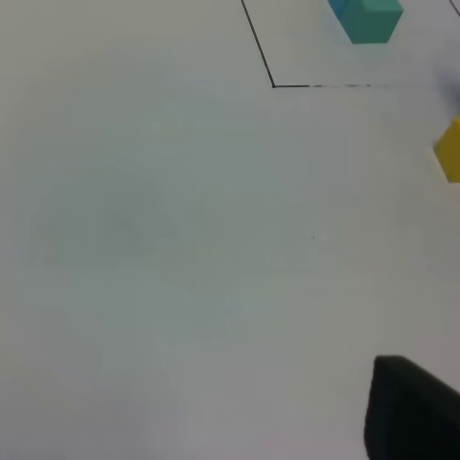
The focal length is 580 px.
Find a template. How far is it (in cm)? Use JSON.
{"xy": [308, 53], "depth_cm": 56.1}
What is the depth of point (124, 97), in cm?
50.5
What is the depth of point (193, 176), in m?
0.454
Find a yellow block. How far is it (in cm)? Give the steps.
Pixel: (456, 148)
Opposite edges: (452, 121), (452, 182)
Size in the image = 182 - 121 = 61 px
Actual size ≈ 5.0 cm
Distance = focal length × actual size / size in the image = 580 × 5.0 / 61 = 47.5 cm
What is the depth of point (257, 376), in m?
0.360
